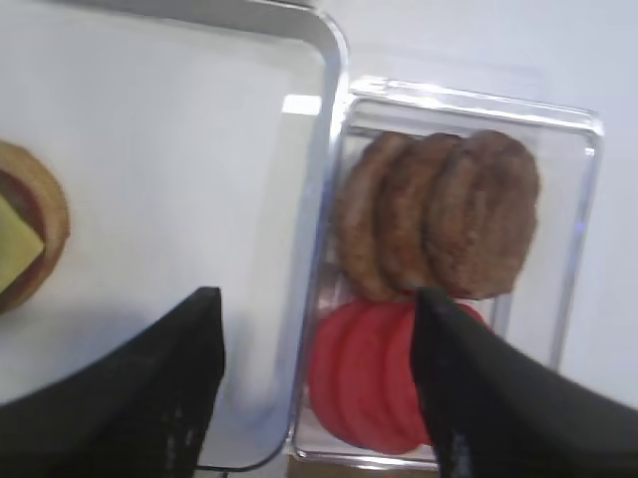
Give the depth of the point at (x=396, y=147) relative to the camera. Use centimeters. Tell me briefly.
The camera is 24.2 centimeters from the point at (x=396, y=147).
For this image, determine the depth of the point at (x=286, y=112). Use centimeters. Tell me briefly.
Looks like 28.6 centimeters.
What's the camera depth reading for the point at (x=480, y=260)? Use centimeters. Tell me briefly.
Roughly 25.7 centimeters from the viewpoint.
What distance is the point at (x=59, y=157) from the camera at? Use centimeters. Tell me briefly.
I'd say 27.7 centimeters.
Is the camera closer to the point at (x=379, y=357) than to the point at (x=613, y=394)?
yes
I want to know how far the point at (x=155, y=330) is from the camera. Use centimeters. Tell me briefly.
Its depth is about 9.3 centimeters.
